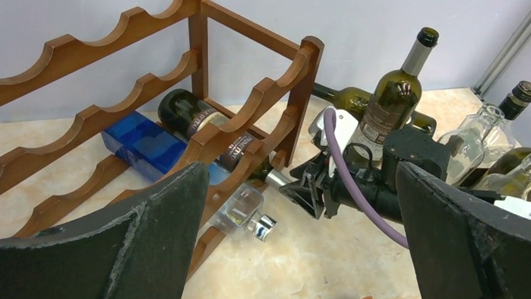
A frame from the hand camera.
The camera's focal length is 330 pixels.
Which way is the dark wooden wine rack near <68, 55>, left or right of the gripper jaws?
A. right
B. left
B.
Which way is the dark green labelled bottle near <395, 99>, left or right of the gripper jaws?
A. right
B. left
A.
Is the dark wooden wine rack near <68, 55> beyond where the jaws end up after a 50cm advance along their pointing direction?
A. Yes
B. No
B.
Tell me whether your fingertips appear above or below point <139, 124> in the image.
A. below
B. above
A.
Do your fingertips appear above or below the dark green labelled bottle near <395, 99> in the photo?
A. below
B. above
A.
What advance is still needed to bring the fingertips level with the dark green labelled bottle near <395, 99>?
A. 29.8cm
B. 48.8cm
A.
